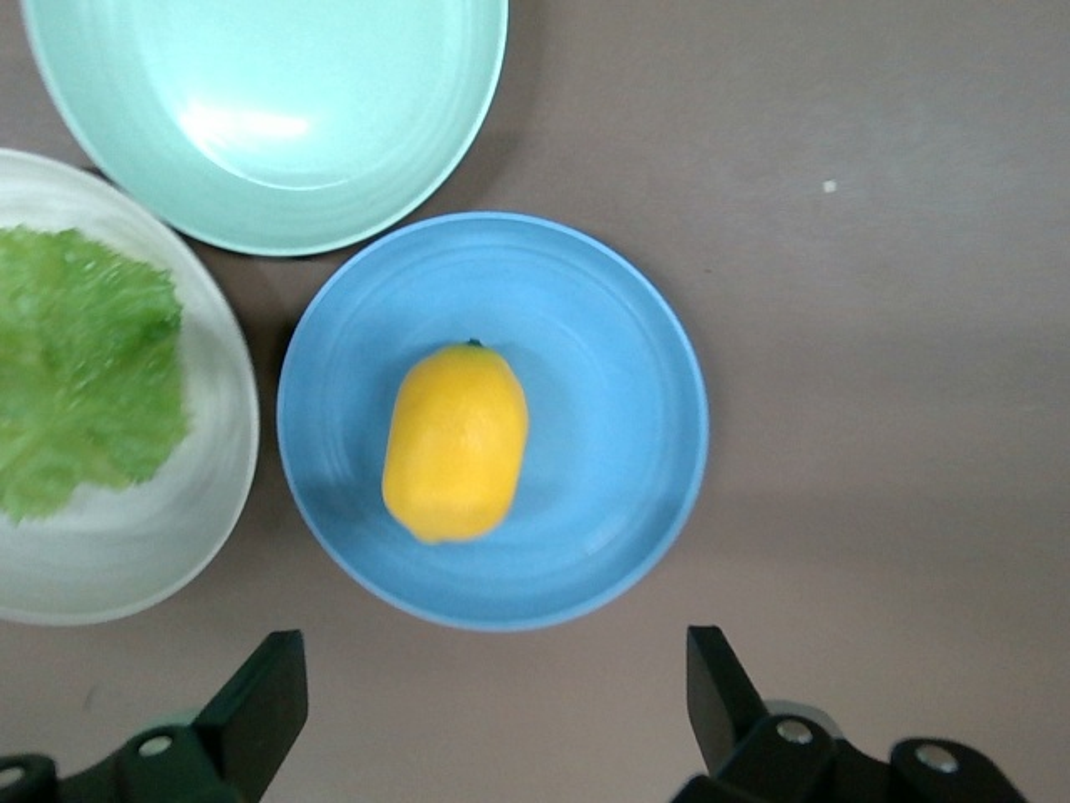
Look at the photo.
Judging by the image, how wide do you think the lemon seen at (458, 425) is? 5.5 cm
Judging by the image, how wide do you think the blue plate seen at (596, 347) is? 19.6 cm
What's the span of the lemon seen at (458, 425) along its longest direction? 8.6 cm
